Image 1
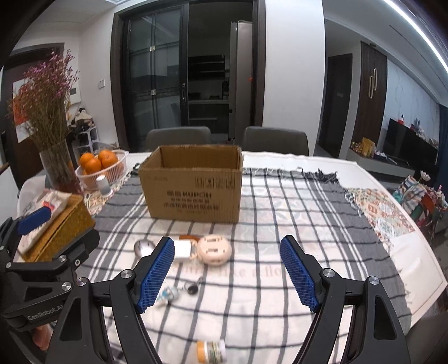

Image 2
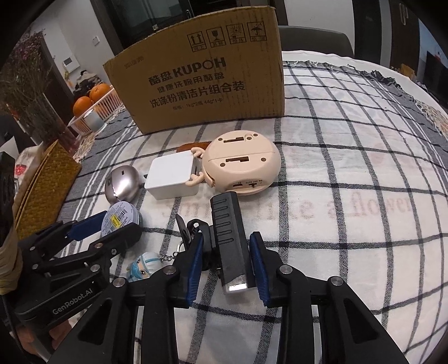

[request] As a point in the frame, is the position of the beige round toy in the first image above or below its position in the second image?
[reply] below
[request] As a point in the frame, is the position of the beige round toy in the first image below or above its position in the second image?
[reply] below
